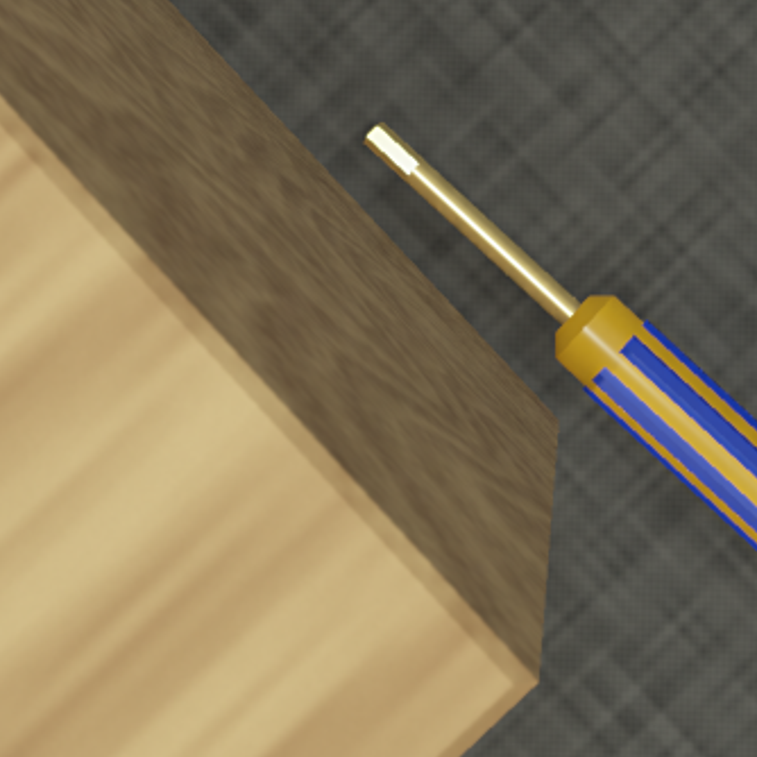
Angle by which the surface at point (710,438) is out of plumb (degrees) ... 83
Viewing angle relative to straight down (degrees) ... 6
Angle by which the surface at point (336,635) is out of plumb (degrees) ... 90
